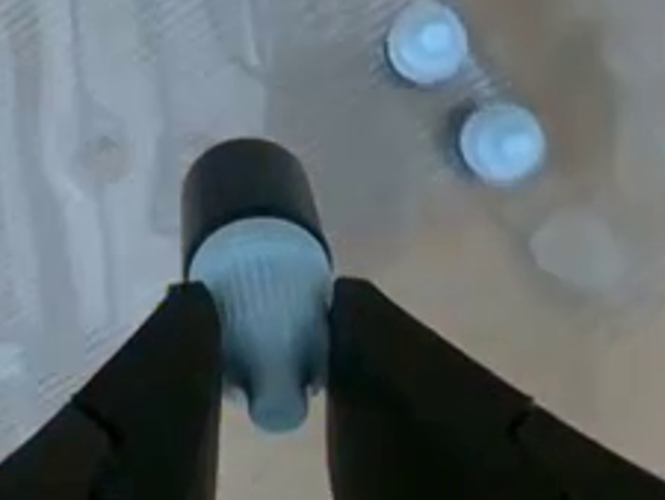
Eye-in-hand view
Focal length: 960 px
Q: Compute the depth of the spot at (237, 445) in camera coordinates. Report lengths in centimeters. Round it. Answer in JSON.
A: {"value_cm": 27}
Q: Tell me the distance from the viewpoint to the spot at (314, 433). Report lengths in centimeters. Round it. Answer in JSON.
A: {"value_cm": 27}
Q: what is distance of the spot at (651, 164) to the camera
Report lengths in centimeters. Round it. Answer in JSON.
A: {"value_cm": 26}
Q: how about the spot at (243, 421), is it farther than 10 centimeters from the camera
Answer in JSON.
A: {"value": true}
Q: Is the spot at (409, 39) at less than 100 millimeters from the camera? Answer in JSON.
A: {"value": false}
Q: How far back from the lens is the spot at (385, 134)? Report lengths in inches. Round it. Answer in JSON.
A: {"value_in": 10}
